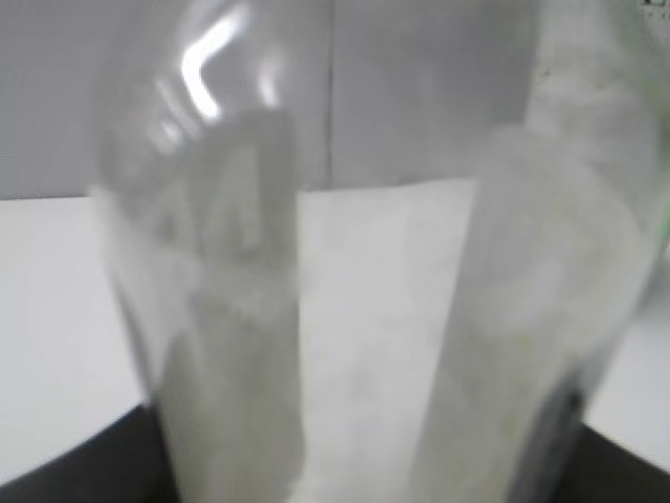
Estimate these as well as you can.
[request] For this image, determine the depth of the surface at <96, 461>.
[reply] About 7.0 cm
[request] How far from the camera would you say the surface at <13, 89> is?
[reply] About 25.5 cm
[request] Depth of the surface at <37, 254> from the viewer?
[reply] About 24.6 cm
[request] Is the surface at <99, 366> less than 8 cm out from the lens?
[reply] No
